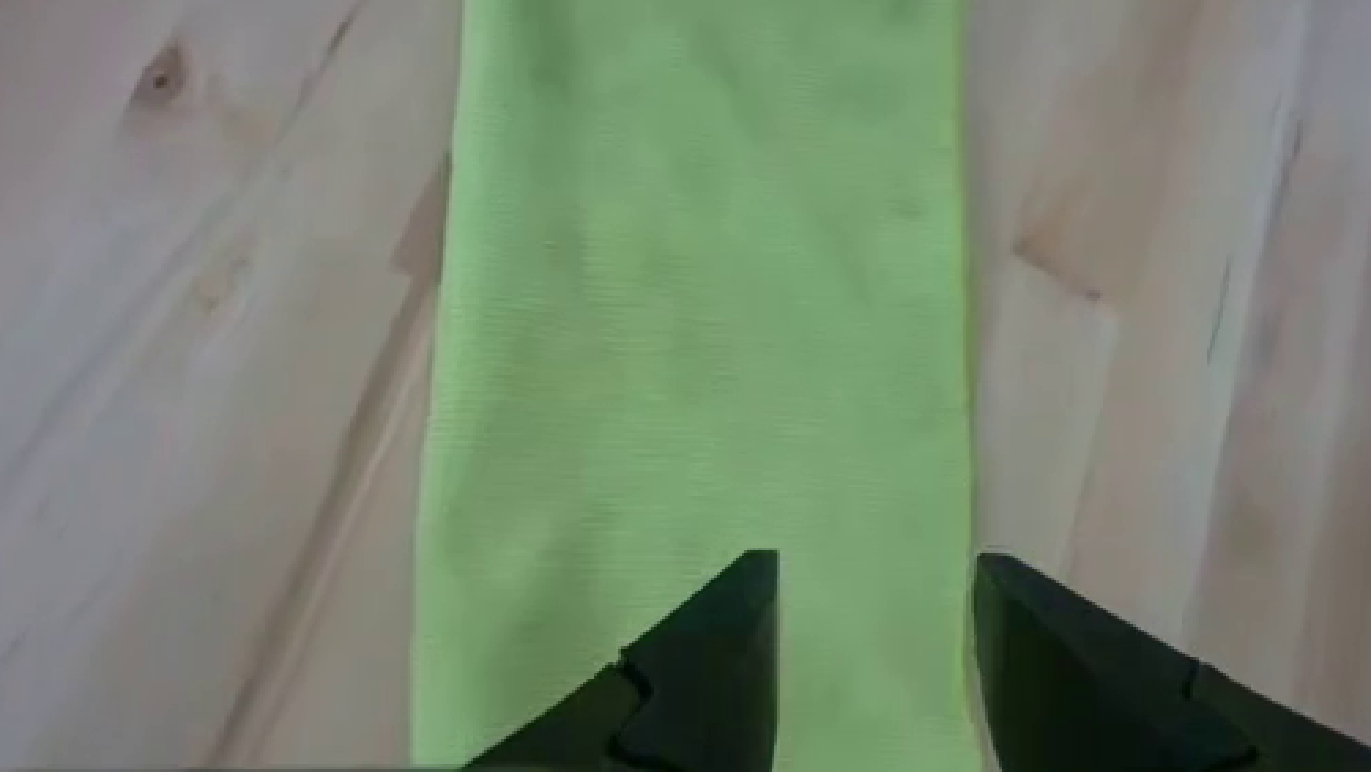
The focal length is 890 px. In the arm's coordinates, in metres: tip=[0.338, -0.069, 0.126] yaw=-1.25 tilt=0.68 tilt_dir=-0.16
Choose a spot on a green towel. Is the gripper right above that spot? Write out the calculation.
Green towel: at (701, 373)
Going straight down, the gripper lands at: (670, 623)
Offset right in the image ≈ 0.005 m
Offset up in the image ≈ 0.064 m
Image right, in the arm's axes = (cos(yaw), sin(yaw)) = (cos(-1.25), sin(-1.25)) = (0.315, -0.949)
Image up, in the arm's axes = (-sin(yaw), cos(yaw)) = (0.949, 0.315)
Move = offset right × image right + offset up × image up = 0.005 × (0.315, -0.949) + 0.064 × (0.949, 0.315) = (0.062, 0.015) m
Target = tip + move = (0.338, -0.069) + (0.062, 0.015) = (0.400, -0.054) m
Distance to move = √(0.062² + 0.015²) = 0.064 m
Lined up (within 0.02 m)? 0.064 ≥ 0.02, so no
